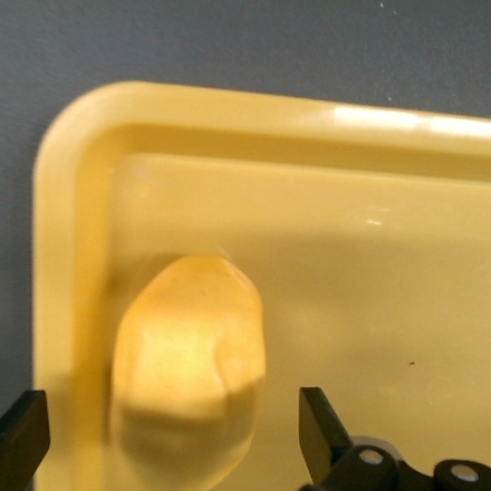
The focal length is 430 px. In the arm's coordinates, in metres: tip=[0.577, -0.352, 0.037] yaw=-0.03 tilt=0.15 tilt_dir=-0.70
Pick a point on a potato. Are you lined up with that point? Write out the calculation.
Potato: pixel (191, 372)
Where the gripper would land: (174, 417)
Gap right in the image ≈ 0.005 m
Gap up in the image ≈ 0.019 m
Image right, in the arm's axes = (cos(yaw), sin(yaw)) = (cos(-0.03), sin(-0.03)) = (1.000, -0.030)
Image up, in the arm's axes = (-sin(yaw), cos(yaw)) = (0.030, 1.000)
Move = gap right × image right + gap up × image up = 0.005 × (1.000, -0.030) + 0.019 × (0.030, 1.000) = (0.006, 0.019) m
New position = tip + move = (0.577, -0.352) + (0.006, 0.019) = (0.583, -0.333) m
Length of the move = √(0.006² + 0.019²) = 0.01992 m
Lined up (within 0.02 m)? 0.01992 < 0.02, so yes
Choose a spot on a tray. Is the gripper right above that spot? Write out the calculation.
Tray: pixel (377, 239)
Where the gripper would land: (174, 417)
Gap right in the image ≈ 0.097 m
Gap up in the image ≈ 0.059 m
Image right, in the arm's axes = (cos(yaw), sin(yaw)) = (cos(-0.03), sin(-0.03)) = (1.000, -0.030)
Image up, in the arm's axes = (-sin(yaw), cos(yaw)) = (0.030, 1.000)
Move = gap right × image right + gap up × image up = 0.097 × (1.000, -0.030) + 0.059 × (0.030, 1.000) = (0.099, 0.056) m
New position = tip + move = (0.577, -0.352) + (0.099, 0.056) = (0.676, -0.296) m
Length of the move = √(0.099² + 0.056²) = 0.114 m
Lined up (within 0.02 m)? 0.114 ≥ 0.02, so no
